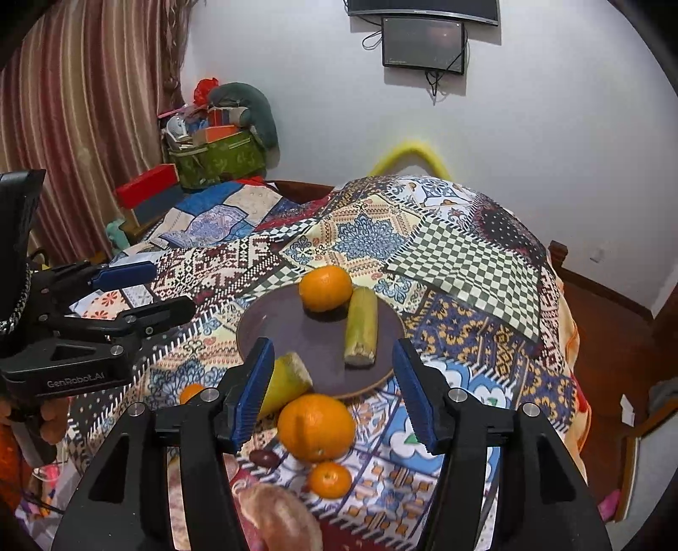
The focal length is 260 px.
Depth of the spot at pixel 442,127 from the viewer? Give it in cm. Its depth is about 106.9 centimeters.
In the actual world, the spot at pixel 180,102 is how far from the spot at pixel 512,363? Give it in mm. Just about 2326 millimeters.
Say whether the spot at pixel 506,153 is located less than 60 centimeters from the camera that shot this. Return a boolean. false
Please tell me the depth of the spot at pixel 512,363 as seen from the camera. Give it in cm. The depth is 25.2 centimeters.
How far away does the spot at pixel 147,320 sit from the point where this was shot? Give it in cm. About 12.3 centimeters from the camera.
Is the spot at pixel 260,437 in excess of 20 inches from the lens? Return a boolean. false
